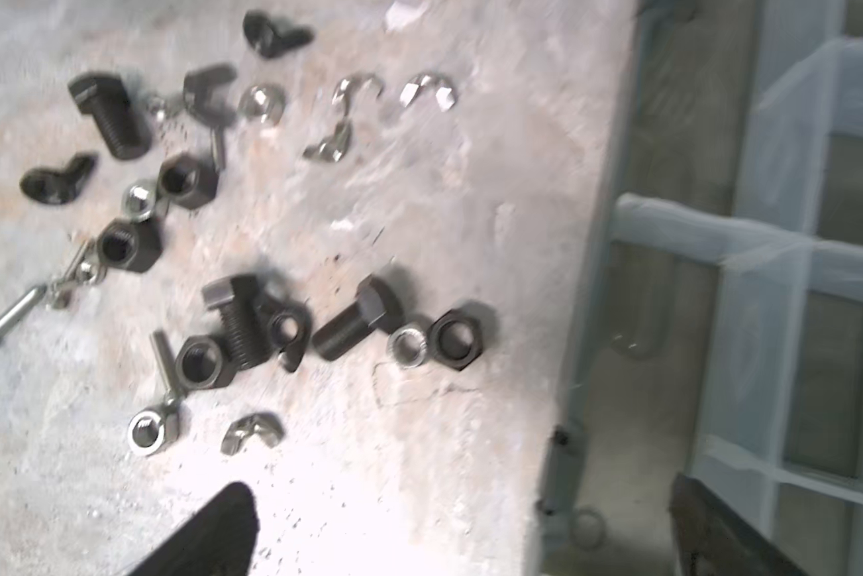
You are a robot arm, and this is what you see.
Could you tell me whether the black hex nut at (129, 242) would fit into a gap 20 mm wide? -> No.
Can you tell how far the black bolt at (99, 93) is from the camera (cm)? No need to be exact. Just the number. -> 24
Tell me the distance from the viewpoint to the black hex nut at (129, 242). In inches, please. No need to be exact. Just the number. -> 9
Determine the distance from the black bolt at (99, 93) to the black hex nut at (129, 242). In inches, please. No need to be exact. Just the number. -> 3
